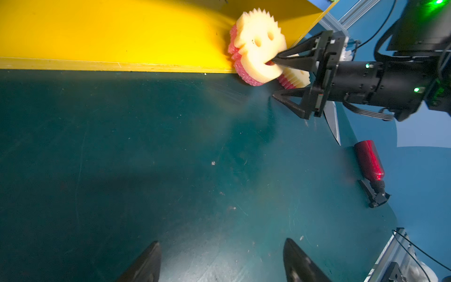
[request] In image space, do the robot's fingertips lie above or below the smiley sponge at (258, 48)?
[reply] In the image, the robot's fingertips are below the smiley sponge at (258, 48).
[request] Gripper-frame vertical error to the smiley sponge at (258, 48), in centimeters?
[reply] Go 11.7 cm up.
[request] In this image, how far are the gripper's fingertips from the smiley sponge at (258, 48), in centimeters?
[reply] 27.5 cm from the fingertips.
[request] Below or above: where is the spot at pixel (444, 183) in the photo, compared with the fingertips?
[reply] In the photo, the spot at pixel (444, 183) is above the fingertips.
